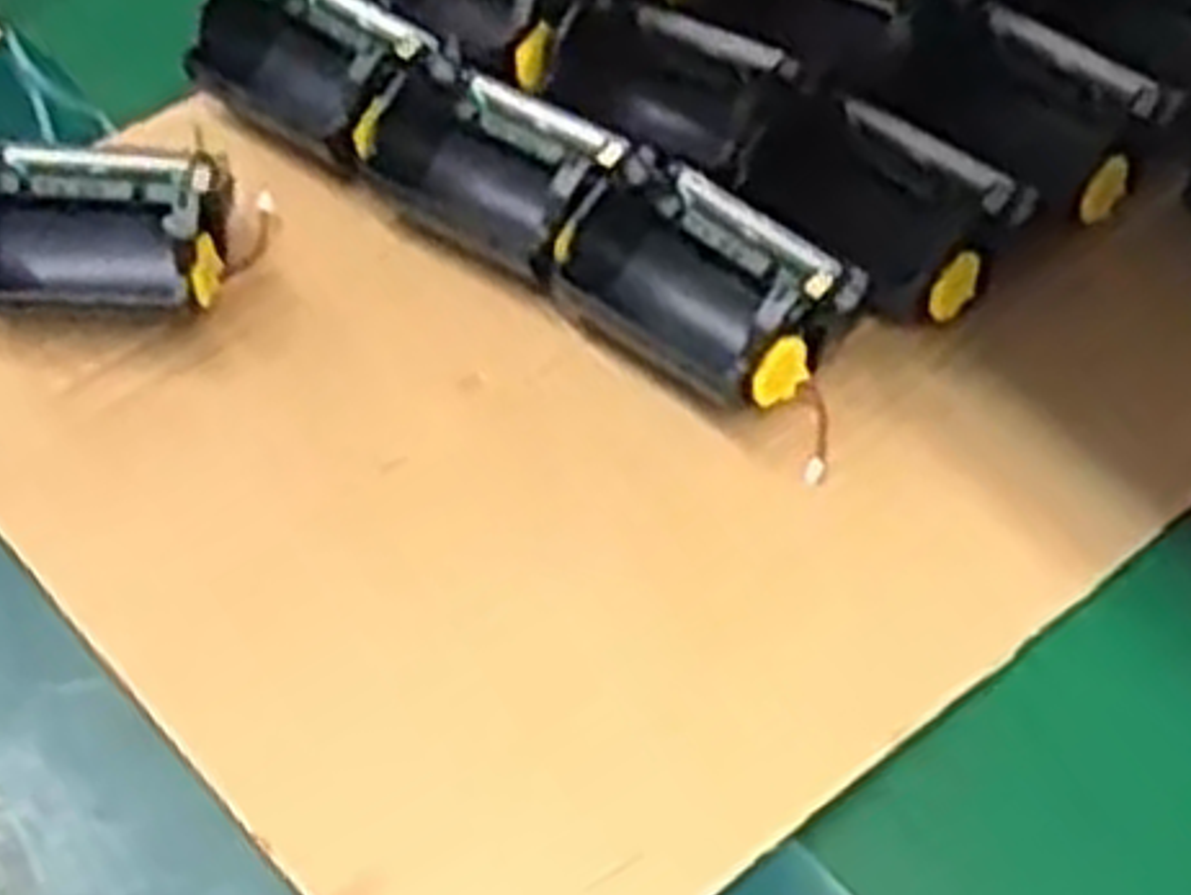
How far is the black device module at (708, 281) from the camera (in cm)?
49.4
